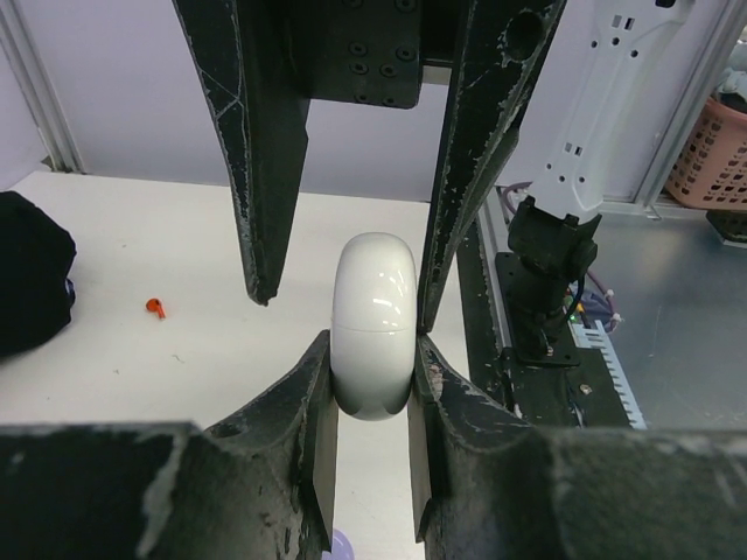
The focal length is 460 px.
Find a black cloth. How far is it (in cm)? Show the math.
Pixel: (37, 250)
Endpoints: (37, 208), (37, 344)
Size in pixels = 344 − 208 = 136 px
True size ≈ 14.4 cm
Depth = focal length × true size ÷ size in pixels = 460 × 14.4 ÷ 136 = 48.7 cm
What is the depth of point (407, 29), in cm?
12.9
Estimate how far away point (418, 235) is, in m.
0.68
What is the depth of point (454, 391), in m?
0.09
